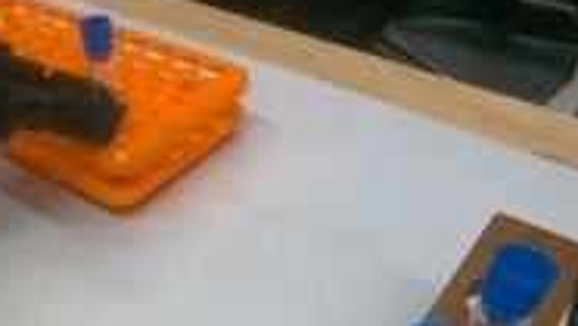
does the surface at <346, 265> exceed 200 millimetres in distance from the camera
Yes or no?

yes

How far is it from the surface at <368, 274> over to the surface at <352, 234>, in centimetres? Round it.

They're about 3 centimetres apart.

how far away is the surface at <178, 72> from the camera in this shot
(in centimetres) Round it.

It's 43 centimetres away.

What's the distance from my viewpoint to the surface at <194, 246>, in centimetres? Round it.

37 centimetres or so.

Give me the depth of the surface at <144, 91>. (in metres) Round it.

That's 0.41 metres.

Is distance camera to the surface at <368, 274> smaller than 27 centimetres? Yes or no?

no

